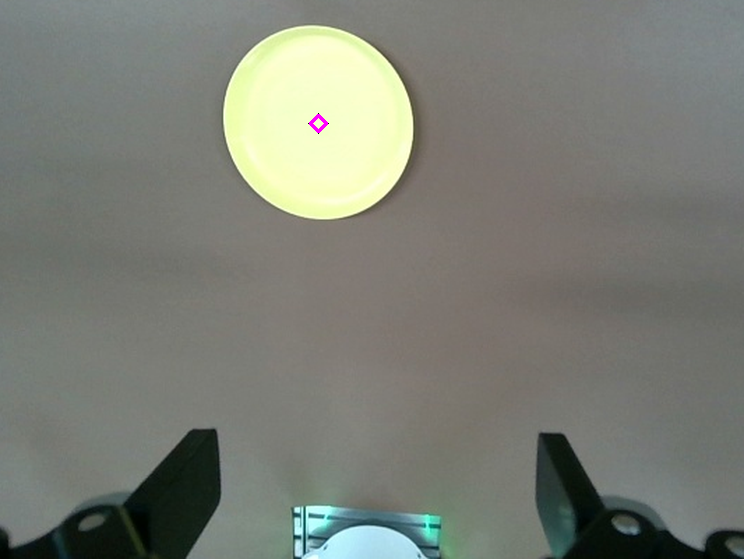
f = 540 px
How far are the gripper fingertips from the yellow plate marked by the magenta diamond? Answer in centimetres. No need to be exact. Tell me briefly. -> My estimate: 43cm.
